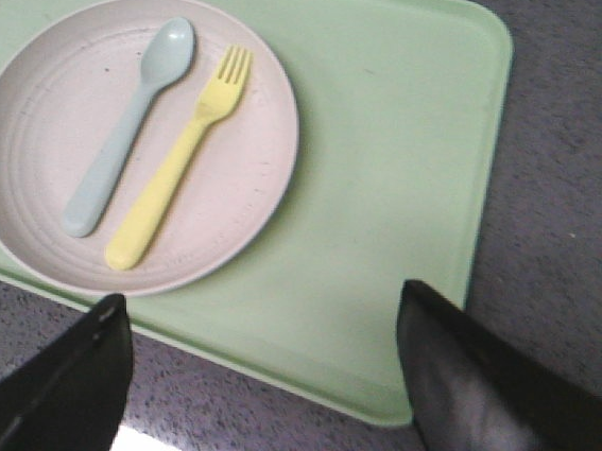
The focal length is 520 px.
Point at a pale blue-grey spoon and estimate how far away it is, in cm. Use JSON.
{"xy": [127, 141], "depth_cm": 32.9}
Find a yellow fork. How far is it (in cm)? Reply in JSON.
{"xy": [181, 169], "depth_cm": 31.9}
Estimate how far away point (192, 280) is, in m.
0.277
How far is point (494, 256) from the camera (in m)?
0.301
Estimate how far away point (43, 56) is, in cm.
34.8
